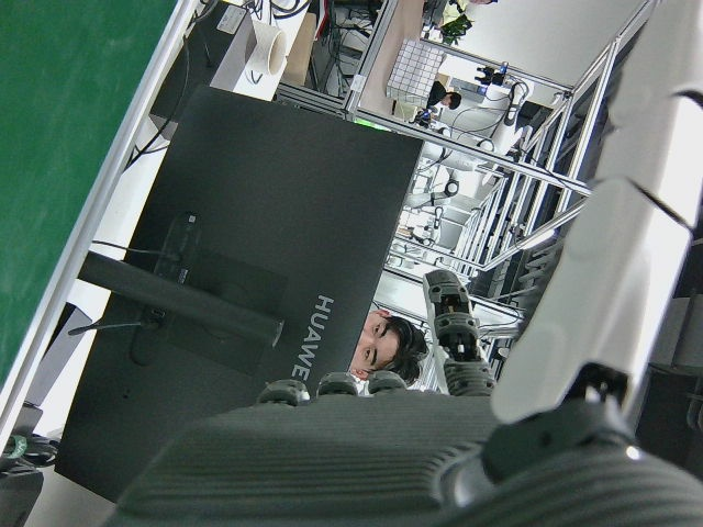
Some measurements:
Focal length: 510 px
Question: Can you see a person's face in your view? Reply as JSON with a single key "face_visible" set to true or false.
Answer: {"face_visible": true}

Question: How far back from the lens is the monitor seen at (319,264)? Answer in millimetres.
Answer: 602

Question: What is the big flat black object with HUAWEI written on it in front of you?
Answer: It is a monitor seen from behind.

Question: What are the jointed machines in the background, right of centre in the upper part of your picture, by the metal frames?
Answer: White robot arms

